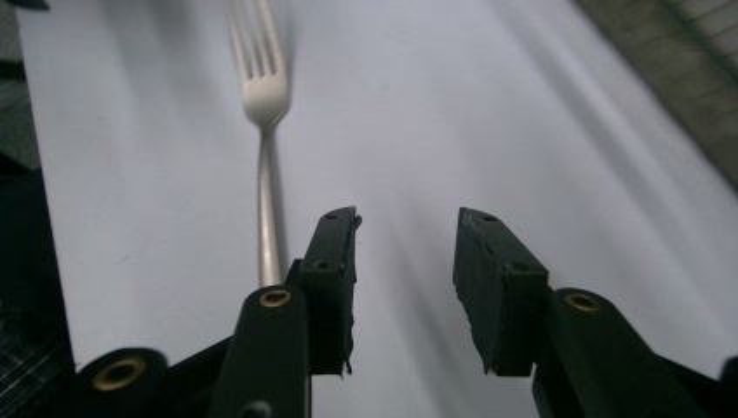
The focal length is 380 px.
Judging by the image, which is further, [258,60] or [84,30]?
[84,30]

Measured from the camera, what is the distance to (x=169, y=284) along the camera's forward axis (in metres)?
0.163

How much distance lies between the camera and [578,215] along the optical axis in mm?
143

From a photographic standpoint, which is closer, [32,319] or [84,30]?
[84,30]

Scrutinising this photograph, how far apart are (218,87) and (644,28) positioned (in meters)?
0.185

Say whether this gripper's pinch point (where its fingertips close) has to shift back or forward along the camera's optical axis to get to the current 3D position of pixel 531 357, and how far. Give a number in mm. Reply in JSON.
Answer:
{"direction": "back", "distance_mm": 41}

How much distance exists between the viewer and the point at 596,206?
14.3 cm

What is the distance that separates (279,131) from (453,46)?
0.089 m

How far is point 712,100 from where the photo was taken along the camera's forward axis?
130 millimetres

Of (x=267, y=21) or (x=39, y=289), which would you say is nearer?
(x=267, y=21)

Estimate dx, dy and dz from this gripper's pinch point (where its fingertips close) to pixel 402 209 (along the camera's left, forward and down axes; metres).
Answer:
(-0.005, 0.043, -0.006)

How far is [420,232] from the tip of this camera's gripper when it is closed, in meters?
0.041

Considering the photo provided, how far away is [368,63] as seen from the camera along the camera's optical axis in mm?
178

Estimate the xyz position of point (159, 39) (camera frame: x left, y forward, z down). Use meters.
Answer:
(0.114, 0.204, -0.092)

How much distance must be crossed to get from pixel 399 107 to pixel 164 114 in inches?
4.65

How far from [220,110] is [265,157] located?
1.51 inches

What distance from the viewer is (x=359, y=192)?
0.526 ft

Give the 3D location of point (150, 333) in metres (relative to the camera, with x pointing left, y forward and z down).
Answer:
(0.092, 0.158, 0.052)

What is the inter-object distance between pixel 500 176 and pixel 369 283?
0.067 m

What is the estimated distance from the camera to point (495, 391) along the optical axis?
13.1cm

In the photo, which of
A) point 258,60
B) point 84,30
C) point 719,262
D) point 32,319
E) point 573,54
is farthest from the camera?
point 32,319

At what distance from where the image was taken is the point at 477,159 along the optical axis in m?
0.156

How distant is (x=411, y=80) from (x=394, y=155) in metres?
0.038

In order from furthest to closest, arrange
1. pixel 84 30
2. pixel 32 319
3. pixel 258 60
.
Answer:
pixel 32 319 → pixel 84 30 → pixel 258 60

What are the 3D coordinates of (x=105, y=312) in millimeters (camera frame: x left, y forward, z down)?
(115, 164, 45)

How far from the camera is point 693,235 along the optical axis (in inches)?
5.34

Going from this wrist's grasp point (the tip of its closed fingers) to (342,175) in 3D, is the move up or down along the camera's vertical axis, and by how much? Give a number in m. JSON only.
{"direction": "up", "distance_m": 0.021}
